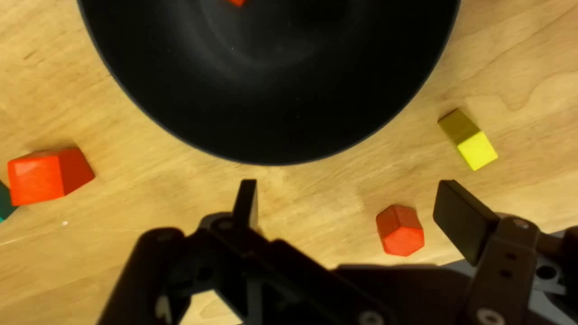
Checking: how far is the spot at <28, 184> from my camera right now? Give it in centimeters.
24.2 centimeters.

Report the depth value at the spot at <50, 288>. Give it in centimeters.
35.9 centimeters.

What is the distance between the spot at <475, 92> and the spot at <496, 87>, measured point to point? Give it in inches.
0.6 inches.

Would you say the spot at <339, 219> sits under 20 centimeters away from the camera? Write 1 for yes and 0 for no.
0

